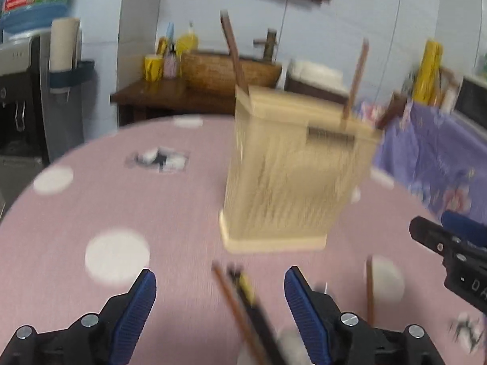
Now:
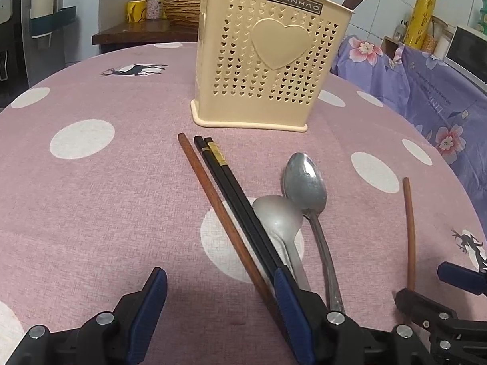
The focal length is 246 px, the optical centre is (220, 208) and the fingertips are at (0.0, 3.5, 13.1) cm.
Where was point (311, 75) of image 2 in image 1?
[335, 199]
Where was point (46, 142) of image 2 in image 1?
[79, 256]
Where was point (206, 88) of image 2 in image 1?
[239, 219]
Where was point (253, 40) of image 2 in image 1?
[287, 177]
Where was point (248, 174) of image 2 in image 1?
[274, 302]
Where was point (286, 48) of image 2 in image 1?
[316, 180]
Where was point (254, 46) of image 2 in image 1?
[287, 180]
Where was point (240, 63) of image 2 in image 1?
[273, 196]
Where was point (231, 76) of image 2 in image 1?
[263, 207]
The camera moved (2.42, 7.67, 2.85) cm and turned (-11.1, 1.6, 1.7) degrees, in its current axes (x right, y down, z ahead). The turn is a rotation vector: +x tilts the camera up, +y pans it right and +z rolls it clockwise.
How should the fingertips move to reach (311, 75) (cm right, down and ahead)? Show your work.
Same point in image 1: (335, 199)
Lens distortion: too large to triangulate
Depth by eye: about 21.1 cm
Right of the camera: about 9.2 cm
Down from the camera: about -13.5 cm
Offset = (right, down, depth) - fingertips = (9.2, -13.5, 21.1) - (0.0, 3.5, 13.1) = (9.2, -17.0, 8.0) cm
Between the fingers? no
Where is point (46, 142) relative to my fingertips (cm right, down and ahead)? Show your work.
Same point in image 1: (79, 256)
Lens distortion: too large to triangulate
Depth by eye: about 20.0 cm
Right of the camera: about -18.0 cm
Down from the camera: about -6.9 cm
Offset = (right, down, depth) - fingertips = (-18.0, -6.9, 20.0) - (0.0, 3.5, 13.1) = (-18.0, -10.4, 6.9) cm
Between the fingers? no
